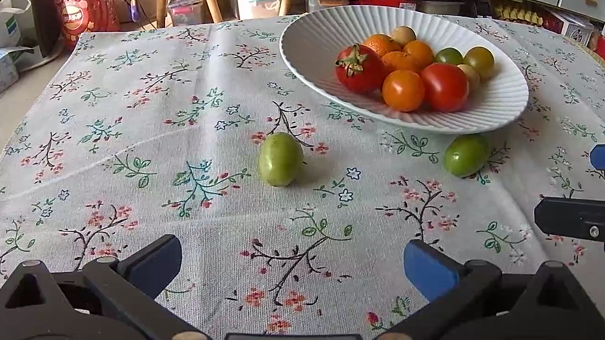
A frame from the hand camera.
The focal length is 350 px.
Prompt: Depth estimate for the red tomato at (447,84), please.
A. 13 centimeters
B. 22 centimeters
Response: B

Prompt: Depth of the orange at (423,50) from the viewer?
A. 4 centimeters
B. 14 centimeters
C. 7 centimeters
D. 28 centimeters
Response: D

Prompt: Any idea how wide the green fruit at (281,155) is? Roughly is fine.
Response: 3 centimeters.

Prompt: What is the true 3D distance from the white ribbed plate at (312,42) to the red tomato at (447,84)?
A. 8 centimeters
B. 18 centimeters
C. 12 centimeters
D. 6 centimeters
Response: C

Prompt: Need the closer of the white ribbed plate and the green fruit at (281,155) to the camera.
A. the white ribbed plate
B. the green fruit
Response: B

